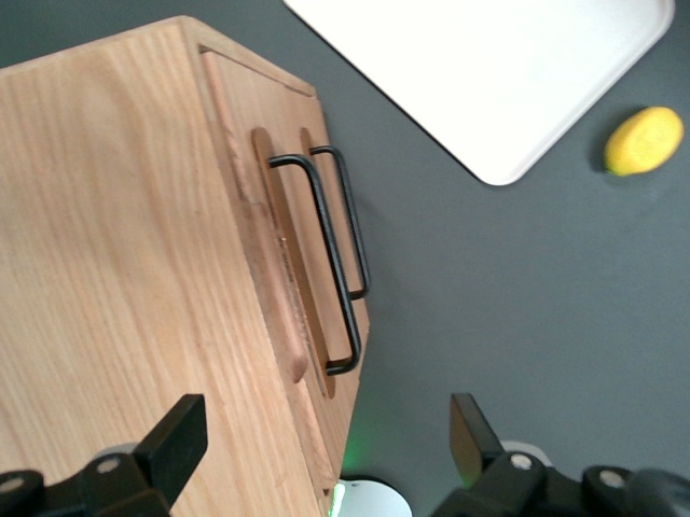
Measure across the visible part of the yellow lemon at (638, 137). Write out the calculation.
True size ≈ 6.2 cm
Edges: (627, 119), (658, 166)
Size in the image = √((658 − 627)² + (166 − 119)²) = 56 px
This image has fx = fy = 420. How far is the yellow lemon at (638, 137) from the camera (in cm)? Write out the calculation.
Depth = focal length × true size / size in the image = 420 × 6.2 / 56 = 46.5 cm
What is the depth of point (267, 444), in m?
0.274
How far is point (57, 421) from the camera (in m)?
0.301
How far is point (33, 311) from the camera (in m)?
0.276
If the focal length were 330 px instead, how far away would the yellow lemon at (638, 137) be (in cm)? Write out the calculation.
Depth = focal length × true size / size in the image = 330 × 6.2 / 56 = 36.5 cm
